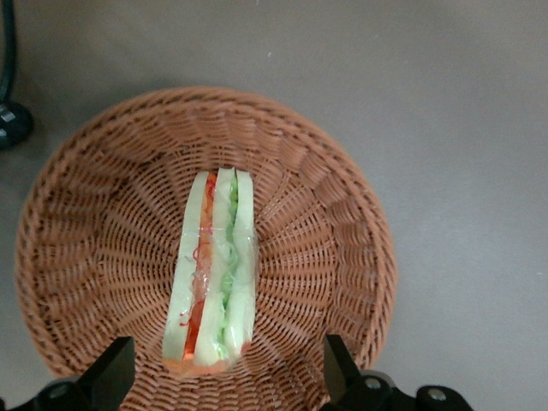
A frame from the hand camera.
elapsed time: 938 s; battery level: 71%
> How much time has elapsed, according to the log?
938 s
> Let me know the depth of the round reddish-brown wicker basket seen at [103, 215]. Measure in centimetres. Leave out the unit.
28.0
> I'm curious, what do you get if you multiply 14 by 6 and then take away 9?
75
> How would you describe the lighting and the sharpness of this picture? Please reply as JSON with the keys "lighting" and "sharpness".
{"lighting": "dim and fairly even", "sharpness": "slightly soft"}
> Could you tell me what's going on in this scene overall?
A camera looks down at a round reddish-brown wicker basket on a plain grey surface, with a wrapped sandwich lying inside it. Two black gripper fingers reach in from the bottom edge, and part of a dark object with a rounded end shows at the upper left.
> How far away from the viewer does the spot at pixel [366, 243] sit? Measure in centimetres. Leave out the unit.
26.3
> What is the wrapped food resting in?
The wrapped sandwich is resting in a round woven basket.
